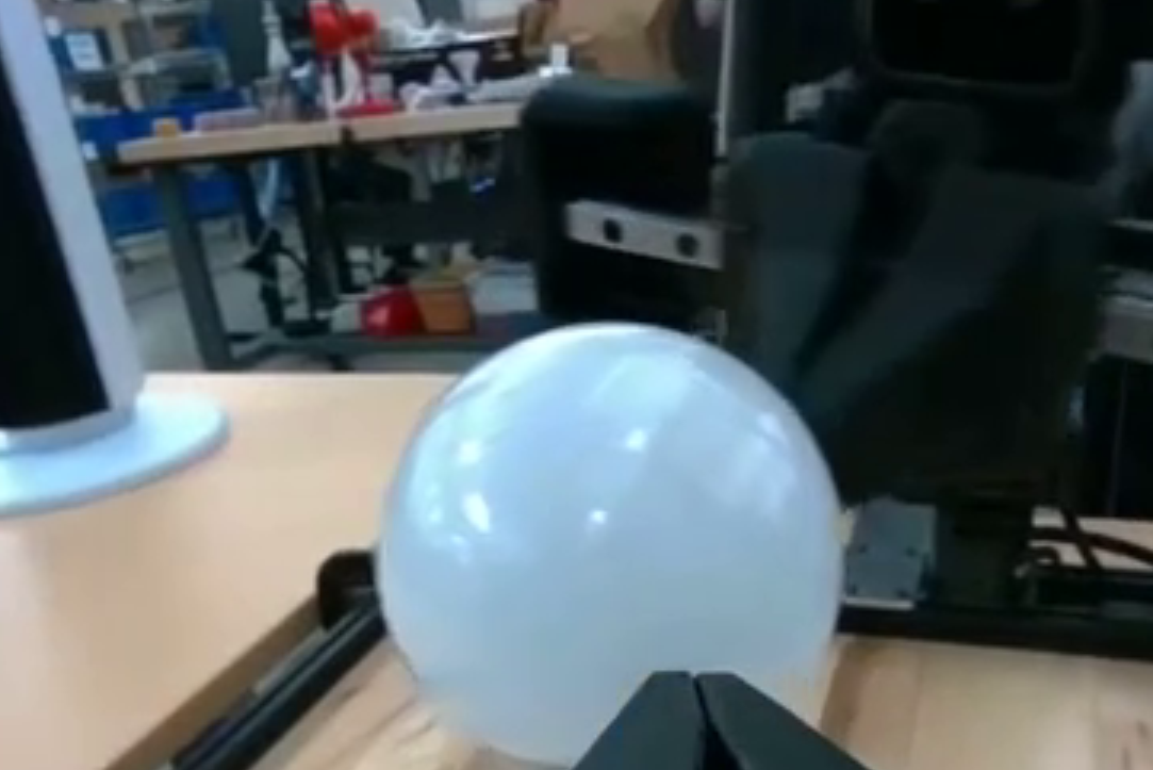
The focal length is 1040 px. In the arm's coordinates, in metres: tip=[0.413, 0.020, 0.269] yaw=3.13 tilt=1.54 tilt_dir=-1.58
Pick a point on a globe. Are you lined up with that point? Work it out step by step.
Globe: pixel (608, 547)
Spot straight below the gripper: below the image
Error right in the image ≈ -0.008 m
Error up in the image ≈ 0.014 m
Image right, in the arm's axes = (cos(yaw), sin(yaw)) = (cos(3.13), sin(3.13)) = (-1.000, 0.012)
Image up, in the arm's axes = (-sin(yaw), cos(yaw)) = (-0.012, -1.000)
Move = error right × image right + error up × image up = -0.008 × (-1.000, 0.012) + 0.014 × (-0.012, -1.000) = (0.008, -0.014) m
Goal = tip + move = (0.413, 0.020) + (0.008, -0.014) = (0.421, 0.006) m
Length of the move = √(0.008² + (-0.014)²) = 0.016 m
Lined up (within 0.02 m)? 0.016 < 0.02, so yes
